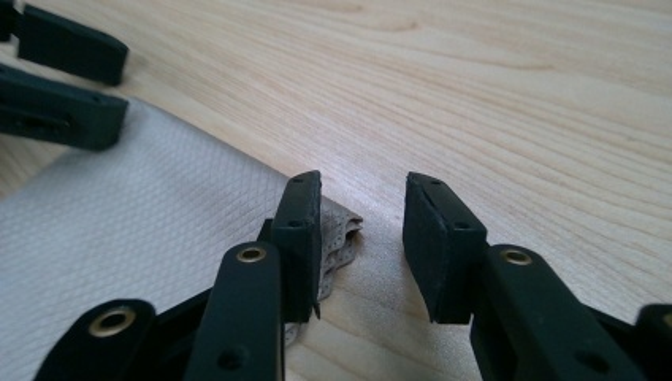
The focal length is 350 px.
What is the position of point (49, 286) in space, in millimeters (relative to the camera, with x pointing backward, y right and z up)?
(-118, -99, -33)

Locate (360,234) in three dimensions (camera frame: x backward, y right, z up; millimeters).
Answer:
(-118, 9, -15)

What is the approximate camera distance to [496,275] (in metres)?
0.06

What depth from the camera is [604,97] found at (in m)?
0.14

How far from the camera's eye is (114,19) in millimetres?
210

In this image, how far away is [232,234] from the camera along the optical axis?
10.5 centimetres

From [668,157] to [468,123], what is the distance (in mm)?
67

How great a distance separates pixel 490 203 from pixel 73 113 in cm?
15.5

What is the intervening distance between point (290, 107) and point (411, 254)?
0.296ft

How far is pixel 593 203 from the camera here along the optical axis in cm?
11.4

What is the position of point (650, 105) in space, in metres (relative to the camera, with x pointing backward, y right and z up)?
(-0.131, 0.121, 0.032)

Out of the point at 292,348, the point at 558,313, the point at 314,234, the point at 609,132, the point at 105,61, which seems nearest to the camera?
the point at 558,313

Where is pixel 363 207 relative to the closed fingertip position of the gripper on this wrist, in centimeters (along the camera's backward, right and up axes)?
(-1.1, 0.1, 0.1)

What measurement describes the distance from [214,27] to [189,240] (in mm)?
137

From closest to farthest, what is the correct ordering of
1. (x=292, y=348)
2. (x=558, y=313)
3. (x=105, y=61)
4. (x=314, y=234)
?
1. (x=558, y=313)
2. (x=314, y=234)
3. (x=292, y=348)
4. (x=105, y=61)

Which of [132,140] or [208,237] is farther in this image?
[132,140]

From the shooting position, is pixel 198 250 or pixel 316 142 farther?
pixel 316 142

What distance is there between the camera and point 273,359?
47 mm

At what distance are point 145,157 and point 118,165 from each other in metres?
0.01

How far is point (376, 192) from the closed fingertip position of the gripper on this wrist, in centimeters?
1.6

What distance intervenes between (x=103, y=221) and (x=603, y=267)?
163 millimetres

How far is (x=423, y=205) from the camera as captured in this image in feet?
0.26

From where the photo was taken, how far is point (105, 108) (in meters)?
0.13

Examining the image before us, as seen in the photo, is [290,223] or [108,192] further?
[108,192]

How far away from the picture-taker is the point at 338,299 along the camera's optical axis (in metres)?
0.11

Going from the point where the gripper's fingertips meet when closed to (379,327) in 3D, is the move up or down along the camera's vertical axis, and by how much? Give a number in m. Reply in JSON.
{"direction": "down", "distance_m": 0.034}

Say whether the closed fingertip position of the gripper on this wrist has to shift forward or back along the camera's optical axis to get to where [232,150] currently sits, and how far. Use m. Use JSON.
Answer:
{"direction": "forward", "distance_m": 0.023}
